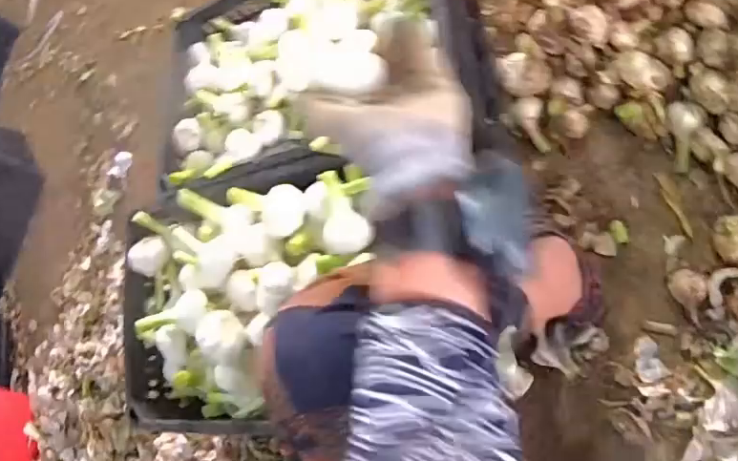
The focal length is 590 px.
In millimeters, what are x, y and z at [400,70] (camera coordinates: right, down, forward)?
(22, -125, 449)

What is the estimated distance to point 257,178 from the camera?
68.1cm

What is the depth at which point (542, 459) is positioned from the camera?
0.670 meters

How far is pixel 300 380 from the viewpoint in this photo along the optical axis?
1.183 ft

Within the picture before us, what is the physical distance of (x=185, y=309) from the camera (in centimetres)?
70.7

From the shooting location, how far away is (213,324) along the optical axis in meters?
0.640

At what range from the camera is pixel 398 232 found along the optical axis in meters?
0.351

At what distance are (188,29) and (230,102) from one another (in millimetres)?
219

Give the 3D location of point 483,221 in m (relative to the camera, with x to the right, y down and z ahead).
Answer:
(0.064, -0.005, 0.326)

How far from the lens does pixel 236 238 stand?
0.675 meters

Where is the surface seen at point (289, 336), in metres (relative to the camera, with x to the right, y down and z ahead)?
(-0.052, 0.067, 0.366)

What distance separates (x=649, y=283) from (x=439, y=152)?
45.0 cm

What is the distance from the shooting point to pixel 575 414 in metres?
0.674

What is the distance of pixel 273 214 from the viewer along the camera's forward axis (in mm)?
666
